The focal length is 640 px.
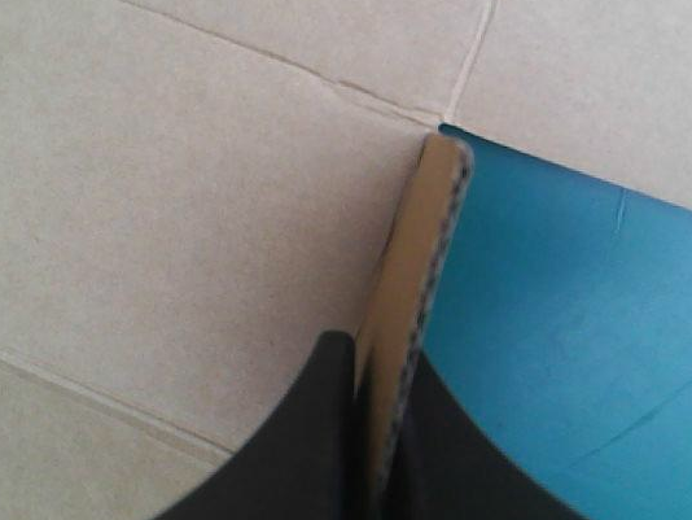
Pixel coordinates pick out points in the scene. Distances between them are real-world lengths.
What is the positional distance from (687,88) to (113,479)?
188 mm

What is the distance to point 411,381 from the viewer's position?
99mm

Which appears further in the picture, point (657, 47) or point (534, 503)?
point (657, 47)

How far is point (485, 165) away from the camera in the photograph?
0.15 m

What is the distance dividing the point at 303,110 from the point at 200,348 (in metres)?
0.07

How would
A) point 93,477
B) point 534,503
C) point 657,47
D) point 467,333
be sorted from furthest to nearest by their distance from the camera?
point 93,477 > point 467,333 > point 657,47 > point 534,503

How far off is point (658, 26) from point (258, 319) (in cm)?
12.1

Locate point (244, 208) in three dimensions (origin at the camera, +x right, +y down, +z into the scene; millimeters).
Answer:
(-27, -14, 169)

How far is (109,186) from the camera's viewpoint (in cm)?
17.5

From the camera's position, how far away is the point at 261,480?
74 millimetres

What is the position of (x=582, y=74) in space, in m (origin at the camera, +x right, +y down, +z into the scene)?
(0.054, -0.042, 0.144)

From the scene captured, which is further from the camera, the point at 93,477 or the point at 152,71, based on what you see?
the point at 93,477

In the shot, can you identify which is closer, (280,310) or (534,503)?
(534,503)

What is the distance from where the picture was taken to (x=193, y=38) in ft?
0.52

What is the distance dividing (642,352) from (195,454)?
126mm

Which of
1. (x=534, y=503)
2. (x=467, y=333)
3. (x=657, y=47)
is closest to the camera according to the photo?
(x=534, y=503)

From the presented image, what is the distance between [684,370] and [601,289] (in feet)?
0.09

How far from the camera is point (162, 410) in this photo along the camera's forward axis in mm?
191

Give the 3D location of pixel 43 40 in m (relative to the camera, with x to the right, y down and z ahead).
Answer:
(-0.079, -0.057, 0.167)

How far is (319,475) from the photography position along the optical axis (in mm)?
76

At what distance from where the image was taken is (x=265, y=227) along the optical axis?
169 millimetres

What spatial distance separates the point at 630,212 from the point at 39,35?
156 mm

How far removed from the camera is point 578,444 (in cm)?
17.0
